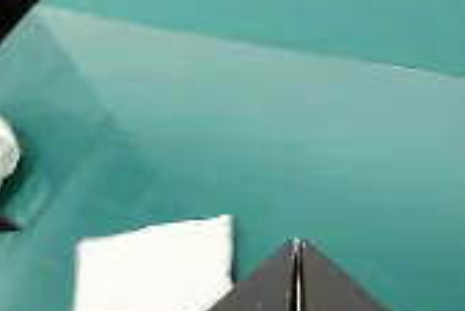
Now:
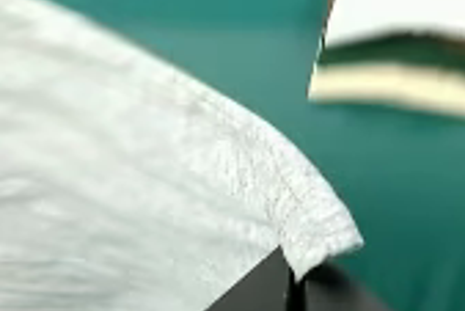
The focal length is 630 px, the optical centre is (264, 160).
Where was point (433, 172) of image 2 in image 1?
out of view
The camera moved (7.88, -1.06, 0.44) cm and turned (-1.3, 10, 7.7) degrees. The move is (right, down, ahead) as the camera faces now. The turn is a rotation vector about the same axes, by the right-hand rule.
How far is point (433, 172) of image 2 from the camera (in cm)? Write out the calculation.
Same point in image 1: out of view, so can't triangulate
Depth ≈ 57.8 cm
